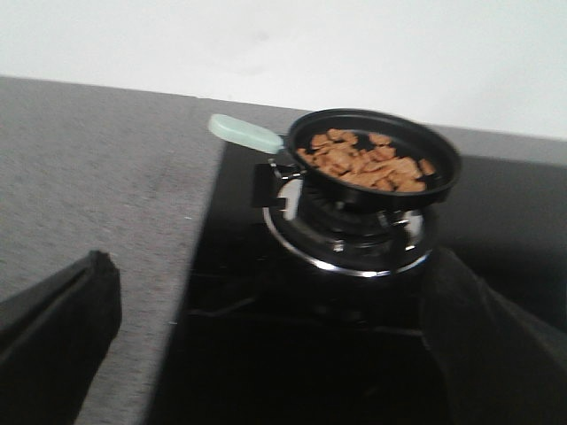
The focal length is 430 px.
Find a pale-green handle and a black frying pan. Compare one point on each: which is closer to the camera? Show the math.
Pale-green handle: at (245, 133), depth ~ 34.8 cm
Black frying pan: at (376, 159), depth ~ 42.1 cm
Comparison: 34.8 < 42.1
Closer to the camera: pale-green handle
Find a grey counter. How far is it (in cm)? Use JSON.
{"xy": [89, 204], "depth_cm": 43.2}
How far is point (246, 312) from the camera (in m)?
0.343
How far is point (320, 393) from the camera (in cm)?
29.5
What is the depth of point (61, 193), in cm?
44.1
